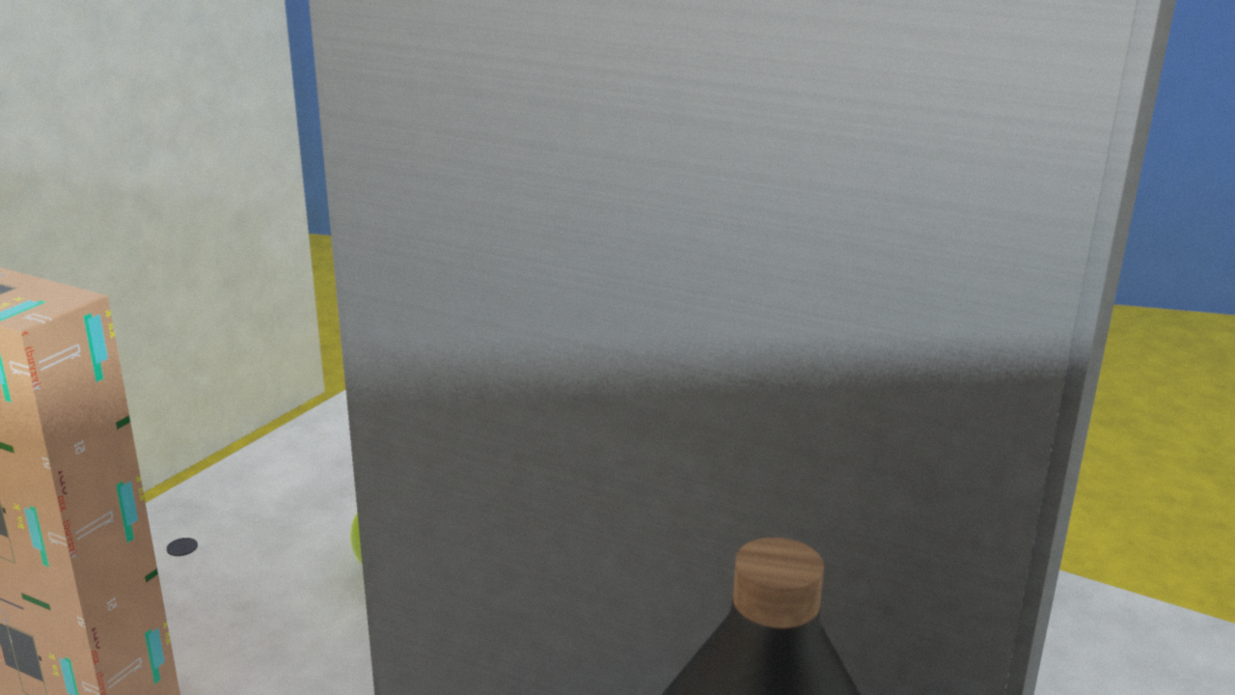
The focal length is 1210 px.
Estimate the camera's range to the spot at pixel [362, 647]. Answer: Roughly 84.5 cm
Who is nearer to the camera, the coin @ [181, 546] or the spot at pixel [147, 315]? Answer: The coin @ [181, 546]
Camera-to-spot at pixel [677, 112] range? Answer: Roughly 47.1 cm
I need to know if the spot at pixel [370, 614] is closer than 30 cm to the camera. True or false? Answer: False
Report the depth value at the spot at pixel [726, 407]. Answer: Roughly 51.4 cm
Give the depth of the spot at pixel [396, 400] relative to the camera. Answer: Roughly 59.6 cm
Give me the range from the camera to the spot at pixel [1033, 300]. Answer: Roughly 43.8 cm
